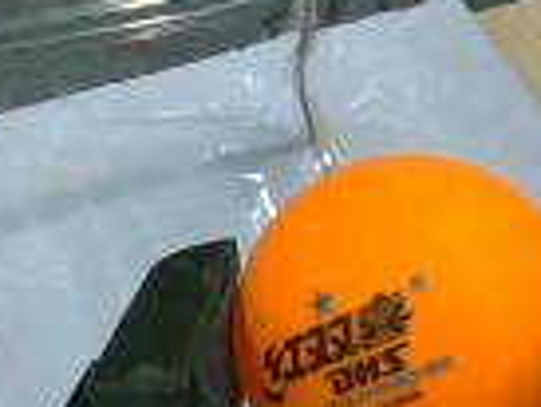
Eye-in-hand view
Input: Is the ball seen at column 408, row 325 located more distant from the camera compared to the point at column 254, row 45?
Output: No
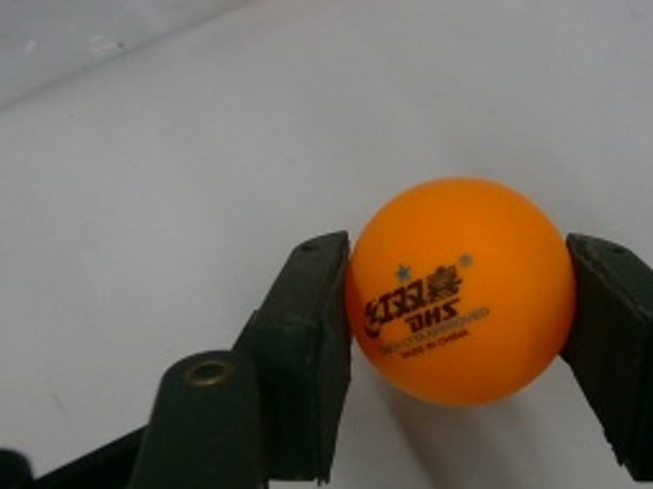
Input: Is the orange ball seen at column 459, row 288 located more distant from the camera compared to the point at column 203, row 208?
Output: No
